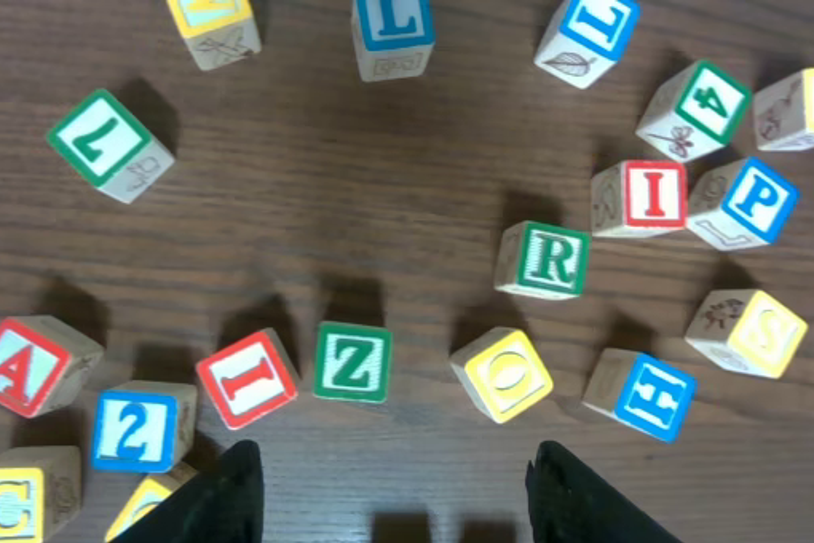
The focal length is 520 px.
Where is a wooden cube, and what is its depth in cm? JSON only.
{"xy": [747, 332], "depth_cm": 22.9}
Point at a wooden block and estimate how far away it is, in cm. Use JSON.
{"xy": [21, 489], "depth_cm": 19.2}
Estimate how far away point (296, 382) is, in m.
0.221
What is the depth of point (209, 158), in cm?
23.4
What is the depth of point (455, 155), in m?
0.247
